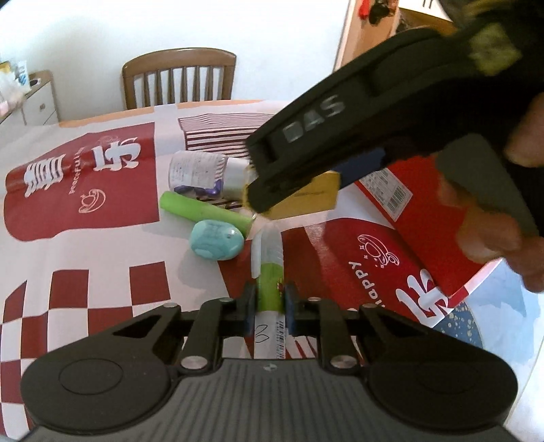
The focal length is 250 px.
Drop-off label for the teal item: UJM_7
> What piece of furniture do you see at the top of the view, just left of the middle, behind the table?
It is a wooden chair with a slatted back.
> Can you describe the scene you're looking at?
I'm looking across a table with a red and white pattern, with a small cluster of objects in the middle that includes a teal rounded item, a green stick-like piece and a clear cylinder. My black gripper is at the bottom edge by a slim white tube with a green band, and a large, blurry dark object reaches in from the upper right. A red box sits on the right side, and a wooden chair is behind the table.
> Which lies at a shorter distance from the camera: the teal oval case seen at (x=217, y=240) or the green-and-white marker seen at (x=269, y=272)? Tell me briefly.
Looks like the green-and-white marker.
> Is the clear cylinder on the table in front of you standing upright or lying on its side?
It is lying on its side.
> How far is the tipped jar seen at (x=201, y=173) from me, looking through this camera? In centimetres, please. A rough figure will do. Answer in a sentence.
It's 20 centimetres away.
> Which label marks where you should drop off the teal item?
UJM_7
